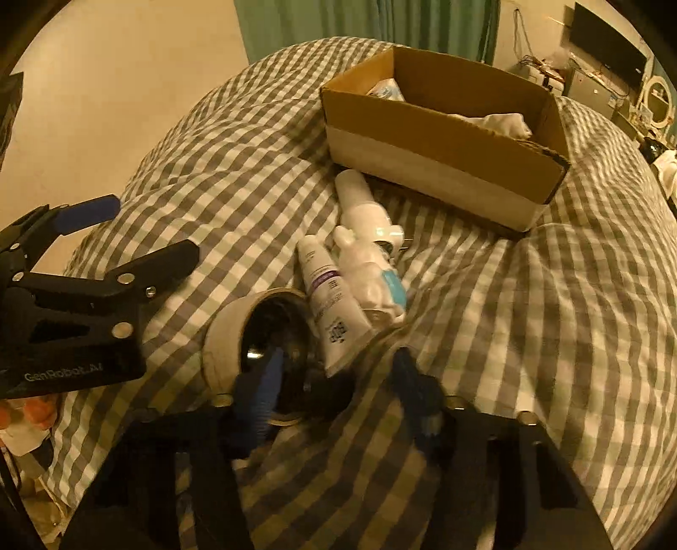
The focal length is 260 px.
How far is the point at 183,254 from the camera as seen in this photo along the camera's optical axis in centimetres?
11.0

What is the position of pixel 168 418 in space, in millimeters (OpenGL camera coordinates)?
(-54, -42, -61)

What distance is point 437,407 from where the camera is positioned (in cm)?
7.4

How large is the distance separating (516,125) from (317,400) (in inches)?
11.40

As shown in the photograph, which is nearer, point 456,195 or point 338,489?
point 338,489

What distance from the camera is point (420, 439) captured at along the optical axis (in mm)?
72

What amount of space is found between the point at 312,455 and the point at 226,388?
54mm

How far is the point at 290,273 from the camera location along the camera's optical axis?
0.187 metres

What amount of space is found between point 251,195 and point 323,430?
16.8 cm

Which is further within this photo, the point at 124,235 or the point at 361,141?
the point at 361,141

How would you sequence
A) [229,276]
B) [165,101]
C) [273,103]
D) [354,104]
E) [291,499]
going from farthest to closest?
[165,101] > [273,103] > [354,104] > [229,276] > [291,499]

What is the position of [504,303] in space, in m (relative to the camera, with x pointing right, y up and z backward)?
(0.093, -0.011, -0.124)

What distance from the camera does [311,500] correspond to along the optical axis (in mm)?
80

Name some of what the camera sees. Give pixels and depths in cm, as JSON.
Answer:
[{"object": "white bear-shaped bottle", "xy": [368, 275], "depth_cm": 15.3}, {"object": "plain white bottle", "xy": [360, 199], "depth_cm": 22.9}, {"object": "round tin", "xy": [257, 334], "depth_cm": 13.4}, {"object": "purple-label tube", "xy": [331, 309], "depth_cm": 13.5}, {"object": "checked duvet", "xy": [529, 317], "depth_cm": 10.7}]

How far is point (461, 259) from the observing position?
0.205 m

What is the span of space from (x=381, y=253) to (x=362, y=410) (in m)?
0.101

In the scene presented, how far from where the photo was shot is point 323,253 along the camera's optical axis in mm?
177

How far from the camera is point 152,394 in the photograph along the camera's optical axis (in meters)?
0.107
